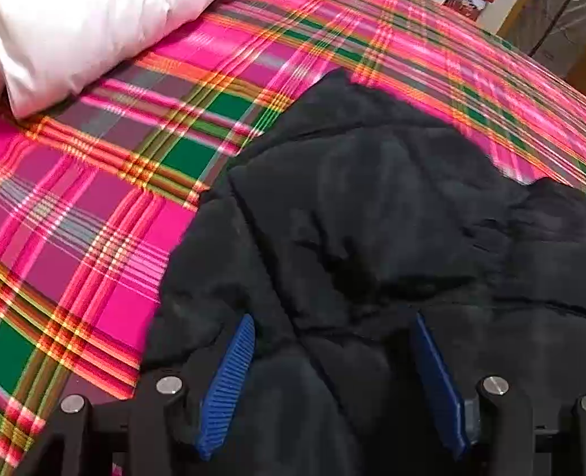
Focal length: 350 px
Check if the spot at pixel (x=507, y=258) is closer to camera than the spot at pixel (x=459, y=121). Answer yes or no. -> yes
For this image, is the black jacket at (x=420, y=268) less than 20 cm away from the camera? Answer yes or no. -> yes
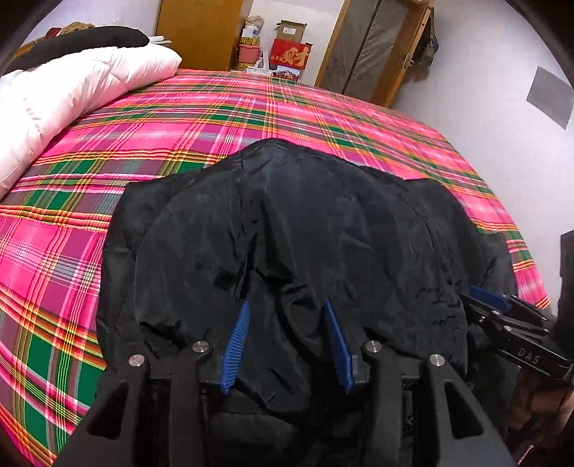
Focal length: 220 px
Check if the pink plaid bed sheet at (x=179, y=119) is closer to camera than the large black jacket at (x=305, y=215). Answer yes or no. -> no
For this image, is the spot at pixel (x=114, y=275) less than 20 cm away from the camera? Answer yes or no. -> yes
